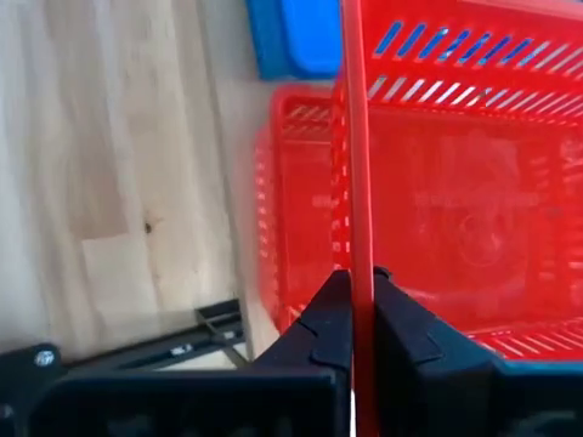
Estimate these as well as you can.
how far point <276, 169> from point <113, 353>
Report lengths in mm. 226
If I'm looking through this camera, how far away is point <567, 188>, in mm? 212
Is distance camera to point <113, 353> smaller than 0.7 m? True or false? True
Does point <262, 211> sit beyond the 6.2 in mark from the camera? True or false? True
